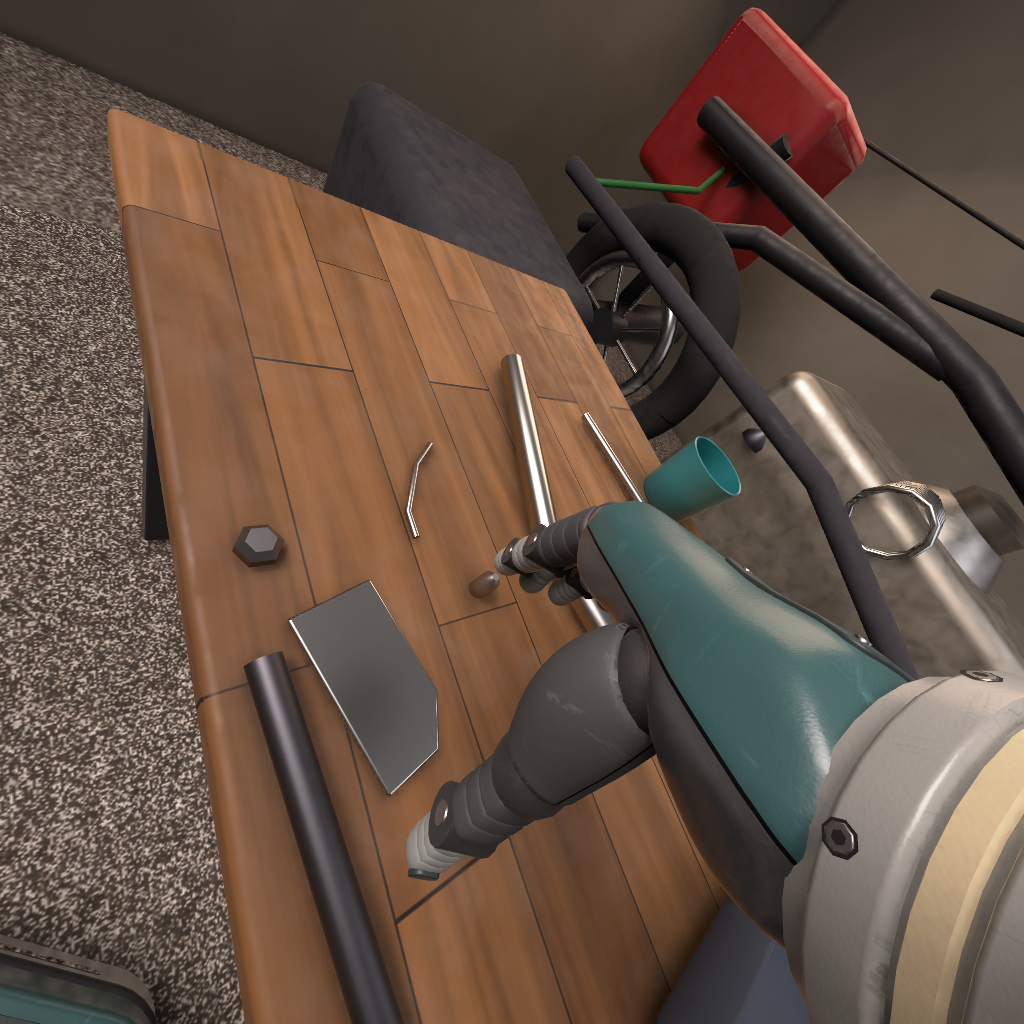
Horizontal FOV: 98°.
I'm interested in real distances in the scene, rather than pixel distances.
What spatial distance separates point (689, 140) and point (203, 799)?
2432 millimetres

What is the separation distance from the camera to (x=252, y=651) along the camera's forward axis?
250mm

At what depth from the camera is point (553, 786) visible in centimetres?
10.2

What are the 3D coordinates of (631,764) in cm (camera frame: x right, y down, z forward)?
(2.6, 5.4, 9.5)

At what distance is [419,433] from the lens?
40.7 cm

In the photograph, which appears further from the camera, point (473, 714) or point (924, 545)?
point (924, 545)

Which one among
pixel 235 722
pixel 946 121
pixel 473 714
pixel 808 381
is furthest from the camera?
pixel 946 121

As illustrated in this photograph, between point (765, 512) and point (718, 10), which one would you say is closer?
point (765, 512)

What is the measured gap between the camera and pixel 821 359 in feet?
7.148

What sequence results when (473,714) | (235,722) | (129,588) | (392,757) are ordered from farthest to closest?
(129,588)
(473,714)
(392,757)
(235,722)

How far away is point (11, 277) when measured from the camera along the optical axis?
963mm

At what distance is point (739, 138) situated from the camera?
1.463m

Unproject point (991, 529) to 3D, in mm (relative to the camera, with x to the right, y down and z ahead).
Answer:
(1268, 46, 1162)

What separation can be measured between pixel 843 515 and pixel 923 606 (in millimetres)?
363

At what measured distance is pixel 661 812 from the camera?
364 millimetres

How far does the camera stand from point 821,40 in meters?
2.079

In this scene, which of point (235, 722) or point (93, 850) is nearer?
point (235, 722)

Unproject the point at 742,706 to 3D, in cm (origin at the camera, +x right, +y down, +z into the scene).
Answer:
(3.6, 3.0, 6.9)

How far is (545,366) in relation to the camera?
1.996 feet

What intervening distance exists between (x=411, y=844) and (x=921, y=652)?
1.474m

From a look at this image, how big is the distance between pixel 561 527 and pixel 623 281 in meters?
3.257

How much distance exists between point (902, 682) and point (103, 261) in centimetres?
163.7

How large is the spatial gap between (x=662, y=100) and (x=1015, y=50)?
128.6cm
